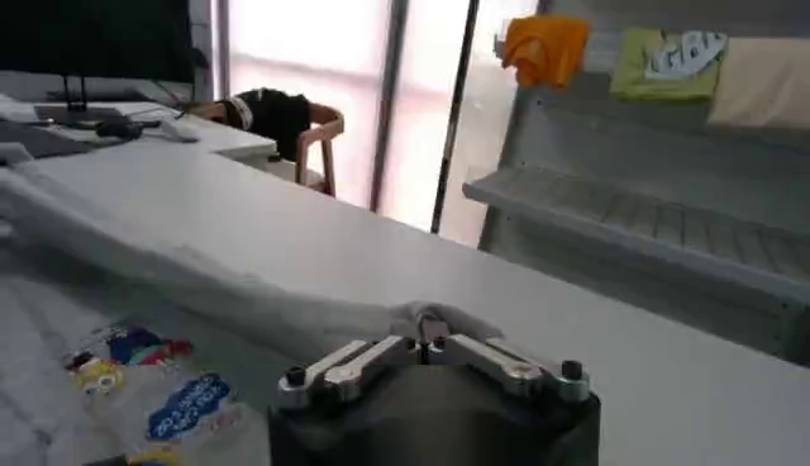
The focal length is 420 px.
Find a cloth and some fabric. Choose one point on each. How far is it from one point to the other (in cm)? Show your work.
Cloth: pixel (547, 39), depth ≈ 93.9 cm
Fabric: pixel (667, 69), depth ≈ 84.3 cm
Gap in the image plane ≈ 23.8 cm
Depth gap = 93.9 - 84.3 = 9.6 cm
Total distance = √(gap in the image plane² + depth gap²) = √(23.8² + 9.6²) = 25.7 cm
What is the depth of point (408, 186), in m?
1.999
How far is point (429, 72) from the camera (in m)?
1.787
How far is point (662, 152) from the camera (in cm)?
120.8
